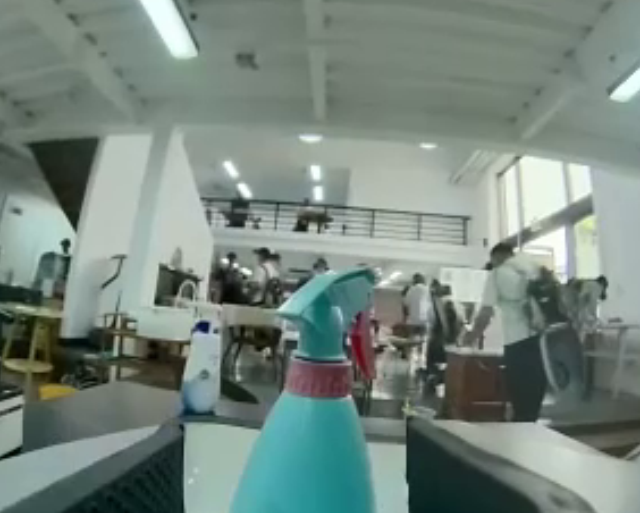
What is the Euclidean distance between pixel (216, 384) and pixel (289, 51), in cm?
262.3 cm

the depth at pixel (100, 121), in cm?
305.2 cm

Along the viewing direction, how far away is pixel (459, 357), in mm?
2529 mm

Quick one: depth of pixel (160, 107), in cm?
308.0 cm

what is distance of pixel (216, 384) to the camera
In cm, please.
49.9 cm

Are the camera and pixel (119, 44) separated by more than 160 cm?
yep

